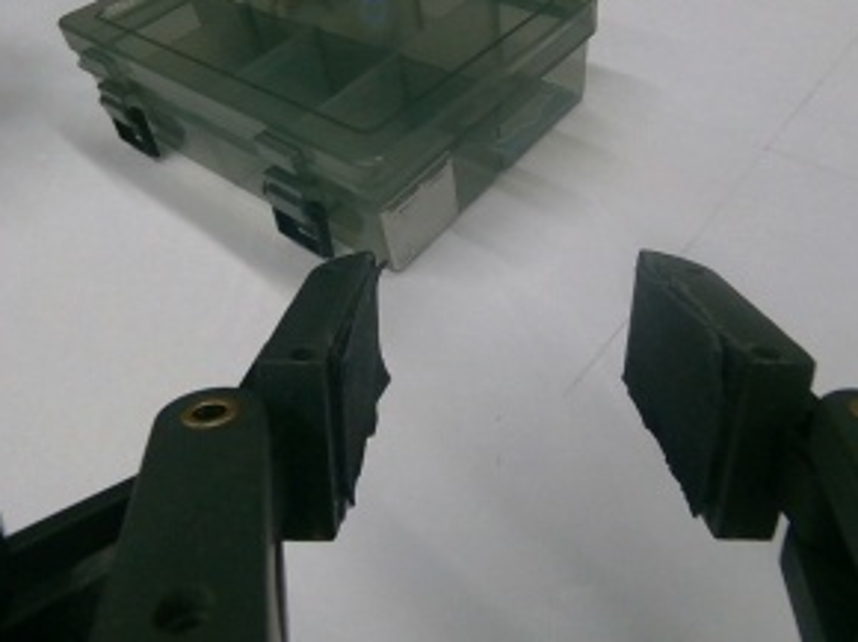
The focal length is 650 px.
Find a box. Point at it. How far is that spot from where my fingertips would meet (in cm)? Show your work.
Where the fingertips would meet: at (505, 324), depth ≈ 11.2 cm
Box: at (353, 69), depth ≈ 25.9 cm
Forward = object depth − fingertip depth = 25.9 − 11.2 = 14.7 cm
Right of the fingertips ≈ -5.0 cm
Down from the fingertips ≈ -9.4 cm
Straight-line distance = √(forward² + right² + down²) = √(14.7² + (-5.0)² + (-9.4)²) = 18.2 cm
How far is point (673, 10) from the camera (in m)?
0.323
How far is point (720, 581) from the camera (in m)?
0.154
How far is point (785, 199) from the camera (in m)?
0.231
